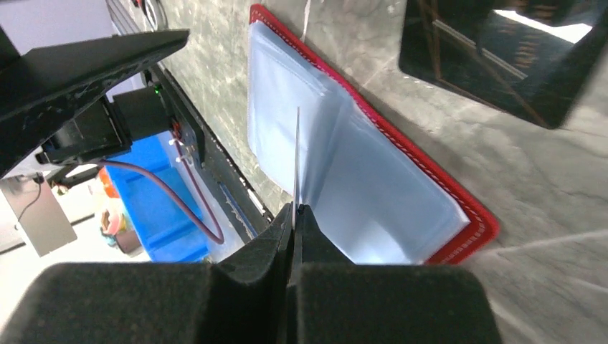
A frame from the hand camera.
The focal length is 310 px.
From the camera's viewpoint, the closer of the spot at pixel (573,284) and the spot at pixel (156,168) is the spot at pixel (573,284).
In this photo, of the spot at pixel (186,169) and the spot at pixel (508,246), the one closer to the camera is the spot at pixel (508,246).
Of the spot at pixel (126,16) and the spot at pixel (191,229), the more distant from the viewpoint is the spot at pixel (191,229).
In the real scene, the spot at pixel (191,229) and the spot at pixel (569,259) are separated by 60.5 cm, point to point.
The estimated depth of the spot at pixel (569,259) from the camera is 9.0 cm.
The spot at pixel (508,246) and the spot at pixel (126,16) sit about 56.8 cm from each other.
